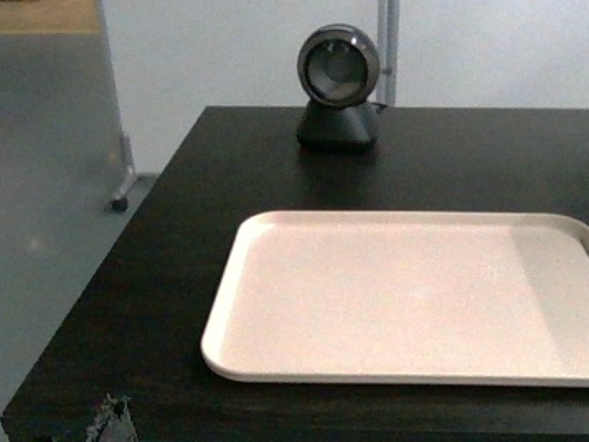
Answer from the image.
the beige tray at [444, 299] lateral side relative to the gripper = right
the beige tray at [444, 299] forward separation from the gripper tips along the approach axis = 13.5 inches
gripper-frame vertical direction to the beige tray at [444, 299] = down
